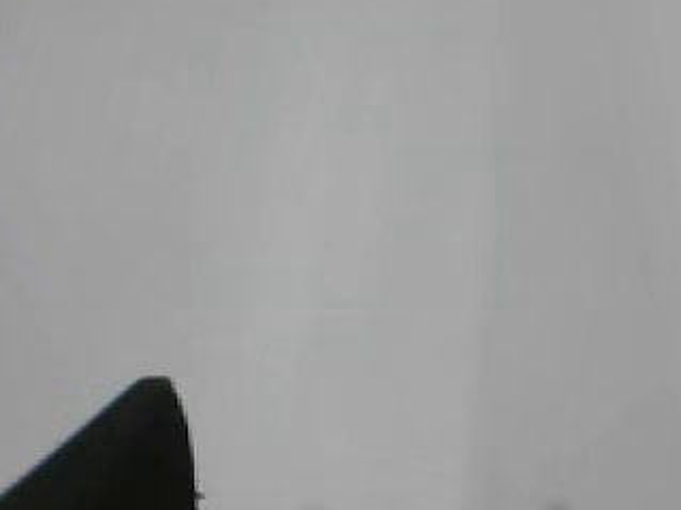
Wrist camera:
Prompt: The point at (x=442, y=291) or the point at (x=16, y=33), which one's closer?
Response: I'd say the point at (x=442, y=291).

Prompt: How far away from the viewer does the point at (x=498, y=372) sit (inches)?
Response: It's roughly 12.2 inches from the lens.

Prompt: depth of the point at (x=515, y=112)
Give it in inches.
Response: Around 14.4 inches.

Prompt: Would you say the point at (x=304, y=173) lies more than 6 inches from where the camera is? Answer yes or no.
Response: yes

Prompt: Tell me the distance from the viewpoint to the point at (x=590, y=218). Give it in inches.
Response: 13.2 inches, roughly.

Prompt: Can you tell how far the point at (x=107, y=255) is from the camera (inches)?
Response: Its depth is about 13.8 inches.

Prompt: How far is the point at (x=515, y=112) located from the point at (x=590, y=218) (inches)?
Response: approx 2.1 inches

